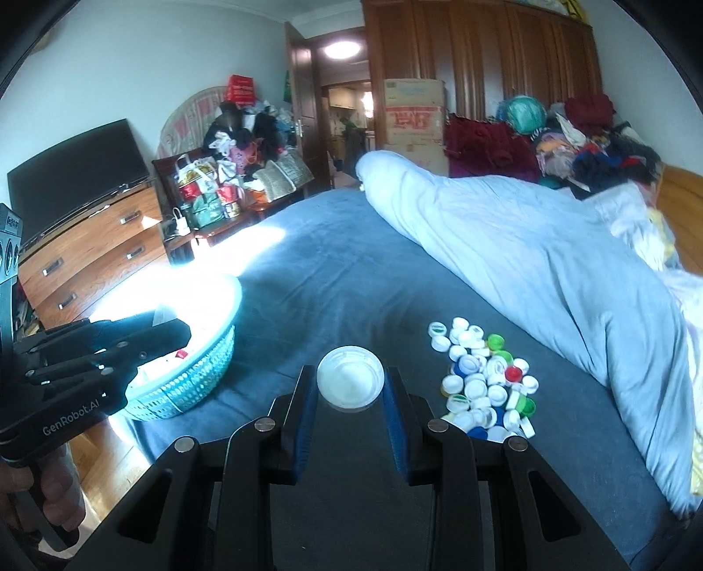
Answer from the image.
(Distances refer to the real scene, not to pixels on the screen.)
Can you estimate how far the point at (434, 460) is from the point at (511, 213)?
93.3 cm

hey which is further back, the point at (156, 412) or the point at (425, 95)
the point at (425, 95)

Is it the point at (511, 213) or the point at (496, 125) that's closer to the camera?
the point at (511, 213)

